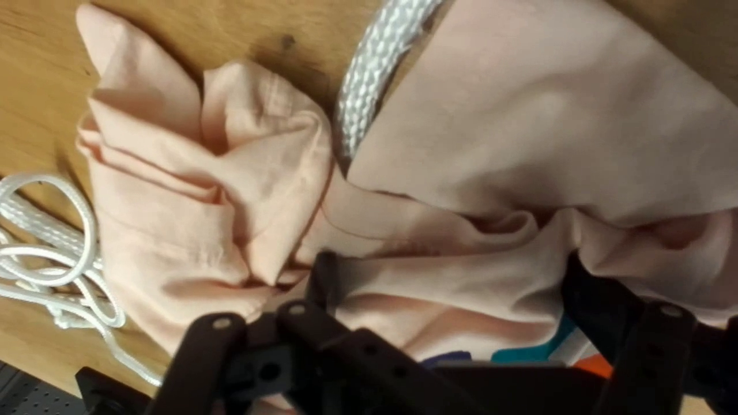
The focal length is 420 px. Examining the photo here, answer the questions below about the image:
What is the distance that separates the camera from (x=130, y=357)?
309 mm

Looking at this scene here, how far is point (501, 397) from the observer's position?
0.09 meters

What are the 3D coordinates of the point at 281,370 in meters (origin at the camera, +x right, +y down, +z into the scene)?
(-0.024, 0.043, 0.113)

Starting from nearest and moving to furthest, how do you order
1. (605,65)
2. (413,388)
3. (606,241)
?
1. (413,388)
2. (605,65)
3. (606,241)

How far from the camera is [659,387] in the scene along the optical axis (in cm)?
8.0

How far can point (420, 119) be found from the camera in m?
0.13

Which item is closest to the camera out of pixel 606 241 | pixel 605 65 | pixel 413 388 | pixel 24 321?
pixel 413 388

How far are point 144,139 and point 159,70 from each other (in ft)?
0.12

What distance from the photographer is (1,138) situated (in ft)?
0.75

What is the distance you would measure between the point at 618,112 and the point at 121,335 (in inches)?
13.61

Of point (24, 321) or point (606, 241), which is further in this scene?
point (24, 321)

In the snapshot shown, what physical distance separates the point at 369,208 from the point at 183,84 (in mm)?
87

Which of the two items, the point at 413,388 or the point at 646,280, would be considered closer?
the point at 413,388

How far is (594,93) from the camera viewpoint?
0.384 ft

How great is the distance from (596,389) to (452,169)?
72 millimetres

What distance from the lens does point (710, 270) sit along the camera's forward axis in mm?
123

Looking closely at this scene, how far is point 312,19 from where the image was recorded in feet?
0.47

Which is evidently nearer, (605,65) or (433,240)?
(605,65)

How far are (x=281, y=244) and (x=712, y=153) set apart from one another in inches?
5.27

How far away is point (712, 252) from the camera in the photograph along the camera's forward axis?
121mm

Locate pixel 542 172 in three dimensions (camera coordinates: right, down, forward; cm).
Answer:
(5.3, -1.2, 13.1)

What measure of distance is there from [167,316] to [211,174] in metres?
0.06

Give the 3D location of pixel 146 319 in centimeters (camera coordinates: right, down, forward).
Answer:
(-8.6, 4.2, 16.1)
